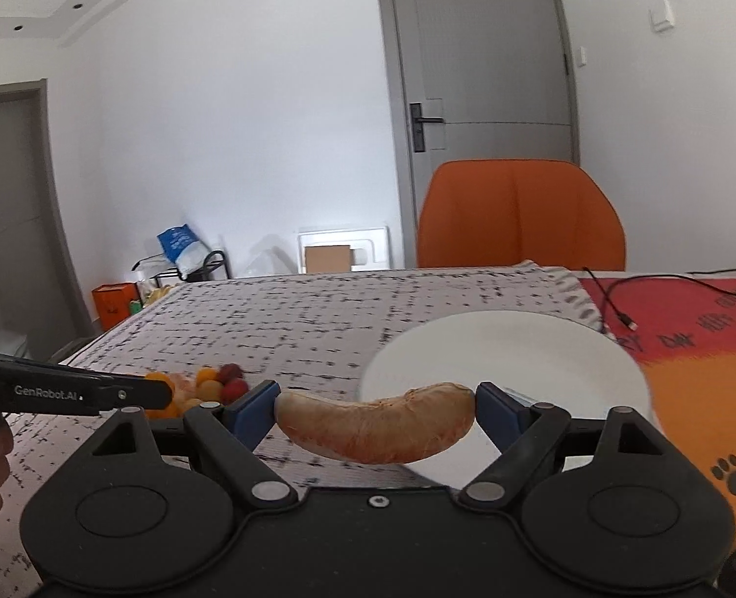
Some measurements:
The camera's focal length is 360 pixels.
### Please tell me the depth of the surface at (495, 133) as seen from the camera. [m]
1.462

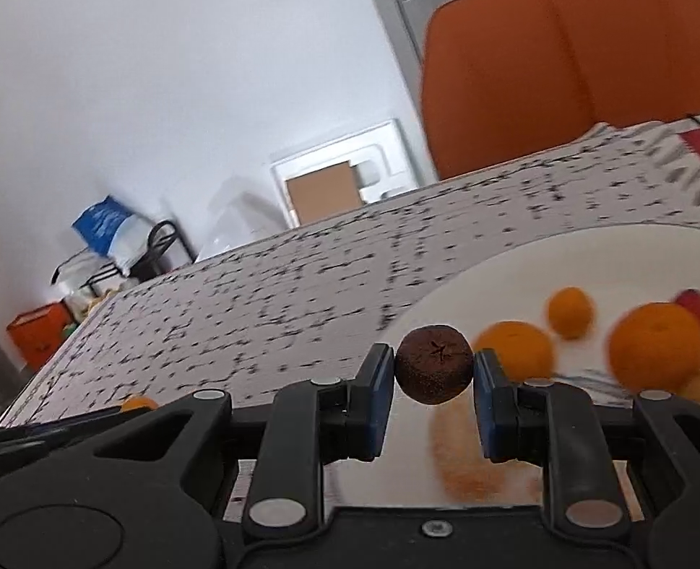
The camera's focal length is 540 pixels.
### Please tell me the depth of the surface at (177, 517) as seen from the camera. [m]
0.058

